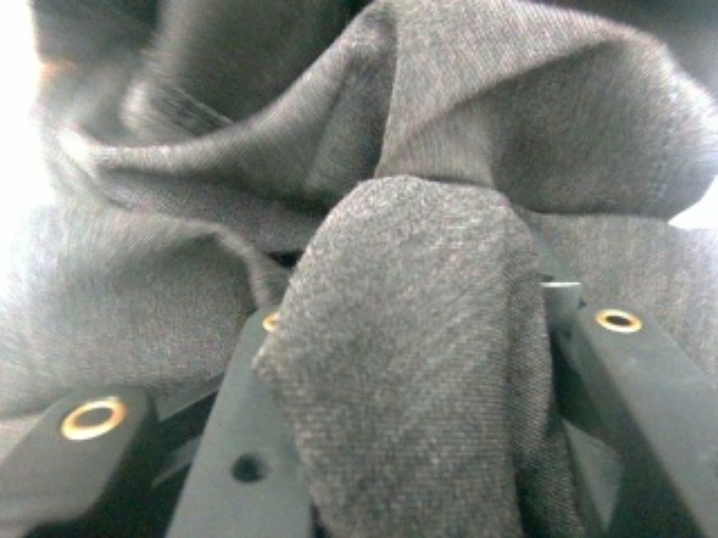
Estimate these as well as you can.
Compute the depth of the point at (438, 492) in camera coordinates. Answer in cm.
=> 5.9 cm.
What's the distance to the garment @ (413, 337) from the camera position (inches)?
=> 2.6 in.
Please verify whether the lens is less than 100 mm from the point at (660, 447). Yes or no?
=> Yes.
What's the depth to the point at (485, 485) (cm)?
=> 6.1 cm.
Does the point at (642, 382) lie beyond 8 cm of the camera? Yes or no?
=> No.
